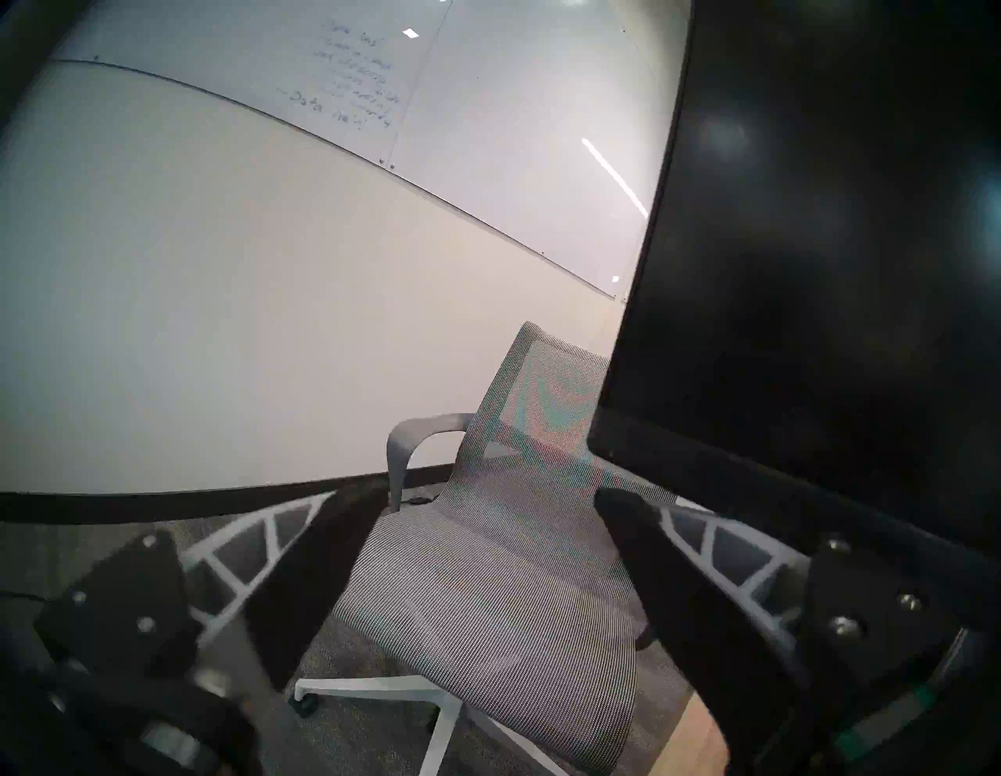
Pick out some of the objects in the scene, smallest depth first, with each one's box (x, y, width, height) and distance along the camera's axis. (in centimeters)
1. gray mesh office chair: [294, 323, 381, 453], 64.8 cm
2. whiteboard: [56, 0, 627, 295], 148.0 cm

